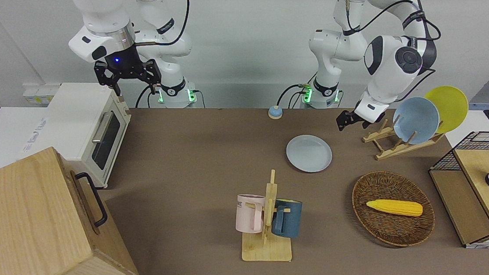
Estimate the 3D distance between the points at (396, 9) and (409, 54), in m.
0.243
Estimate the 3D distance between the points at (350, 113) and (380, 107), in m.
0.120
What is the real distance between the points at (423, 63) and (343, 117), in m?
0.256
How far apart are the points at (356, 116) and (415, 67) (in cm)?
24.5
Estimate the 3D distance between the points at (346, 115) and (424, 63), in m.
0.245
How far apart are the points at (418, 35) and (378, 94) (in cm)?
19.5
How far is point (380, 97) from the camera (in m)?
0.740
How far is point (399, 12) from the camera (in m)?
0.797
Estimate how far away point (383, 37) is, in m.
0.716
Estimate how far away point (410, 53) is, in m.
0.650
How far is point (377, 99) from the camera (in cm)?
75.0
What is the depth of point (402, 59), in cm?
64.4
